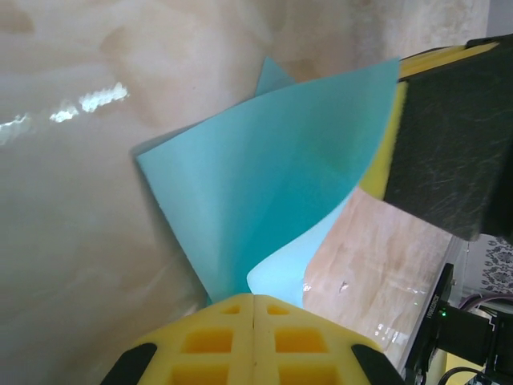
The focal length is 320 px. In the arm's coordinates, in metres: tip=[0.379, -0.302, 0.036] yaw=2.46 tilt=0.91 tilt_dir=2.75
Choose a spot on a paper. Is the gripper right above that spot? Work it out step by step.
Paper: at (264, 168)
Spot straight below the gripper: (222, 295)
Error right in the picture ≈ 0.012 m
Error up in the picture ≈ 0.041 m
Picture right, in the arm's axes = (cos(yaw), sin(yaw)) = (cos(2.46), sin(2.46)) = (-0.777, 0.630)
Picture up, in the arm's axes = (-sin(yaw), cos(yaw)) = (-0.630, -0.777)
Move = error right × picture right + error up × picture up = 0.012 × (-0.777, 0.630) + 0.041 × (-0.630, -0.777) = (-0.035, -0.024) m
Target = tip + move = (0.379, -0.302) + (-0.035, -0.024) = (0.344, -0.326) m
Length of the move = √((-0.035)² + (-0.024)²) = 0.042 m
Lined up (within 0.02 m)? 0.042 ≥ 0.02, so no
